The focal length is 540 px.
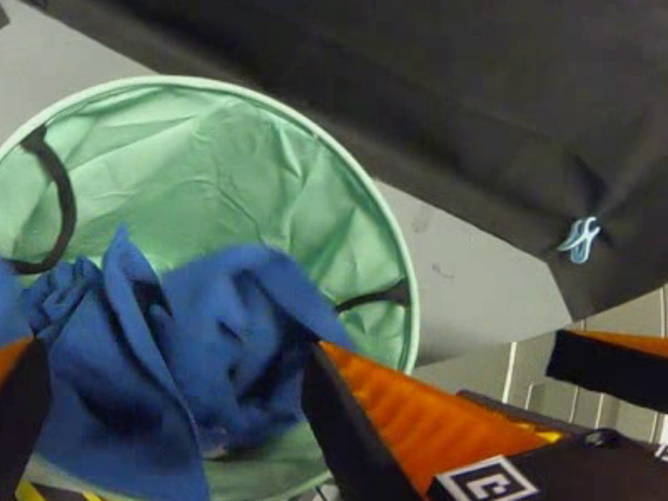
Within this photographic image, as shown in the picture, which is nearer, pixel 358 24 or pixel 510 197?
pixel 358 24

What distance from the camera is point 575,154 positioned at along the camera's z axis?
1033 mm

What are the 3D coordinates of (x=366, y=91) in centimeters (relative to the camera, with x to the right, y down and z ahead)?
(6.9, -33.2, 96.2)

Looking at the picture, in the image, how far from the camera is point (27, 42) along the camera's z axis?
847 mm

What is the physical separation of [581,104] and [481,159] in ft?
0.876

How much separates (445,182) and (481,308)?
355 millimetres

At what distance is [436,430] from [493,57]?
33.81 inches

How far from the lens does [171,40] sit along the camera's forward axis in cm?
89.7

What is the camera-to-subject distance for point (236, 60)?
93.2 centimetres

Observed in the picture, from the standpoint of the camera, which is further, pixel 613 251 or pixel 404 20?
pixel 613 251

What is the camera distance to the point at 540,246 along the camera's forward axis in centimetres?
136.2

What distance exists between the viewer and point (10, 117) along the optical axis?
802mm

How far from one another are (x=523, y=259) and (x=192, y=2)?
1.083 m

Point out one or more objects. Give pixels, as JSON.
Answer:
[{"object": "green laundry hamper", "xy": [189, 157]}, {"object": "blue garment", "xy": [164, 349]}]

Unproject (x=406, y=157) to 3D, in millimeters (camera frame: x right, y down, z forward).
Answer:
(161, -219, 1139)

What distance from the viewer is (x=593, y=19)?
0.720m

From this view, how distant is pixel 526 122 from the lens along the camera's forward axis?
97.6 centimetres

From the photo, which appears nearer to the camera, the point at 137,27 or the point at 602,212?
the point at 137,27
